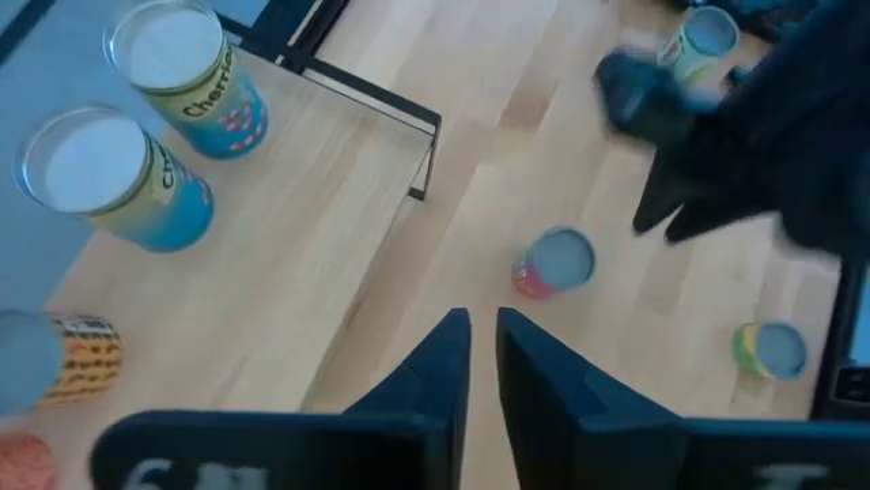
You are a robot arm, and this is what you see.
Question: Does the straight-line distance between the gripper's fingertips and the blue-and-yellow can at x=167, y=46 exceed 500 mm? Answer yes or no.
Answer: No

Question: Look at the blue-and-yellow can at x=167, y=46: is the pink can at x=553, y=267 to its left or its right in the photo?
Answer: Right

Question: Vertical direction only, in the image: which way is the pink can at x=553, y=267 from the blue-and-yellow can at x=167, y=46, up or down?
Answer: Down

